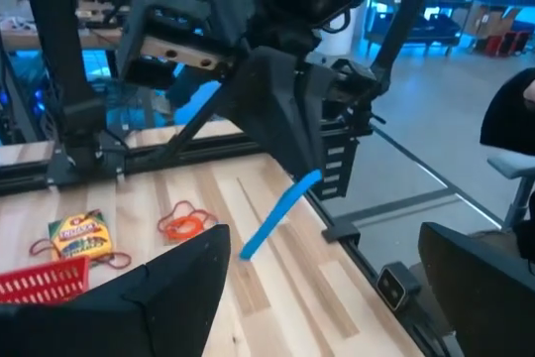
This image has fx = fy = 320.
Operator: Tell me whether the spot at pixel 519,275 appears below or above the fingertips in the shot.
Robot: In the shot, the spot at pixel 519,275 is below the fingertips.
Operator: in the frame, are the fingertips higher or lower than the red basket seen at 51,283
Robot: In the frame, the fingertips appear higher than the red basket seen at 51,283.
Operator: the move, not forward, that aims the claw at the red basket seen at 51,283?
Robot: Shift it 30.9 cm to the left and 18.9 cm down.
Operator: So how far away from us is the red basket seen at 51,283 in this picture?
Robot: 38.0 cm, roughly.
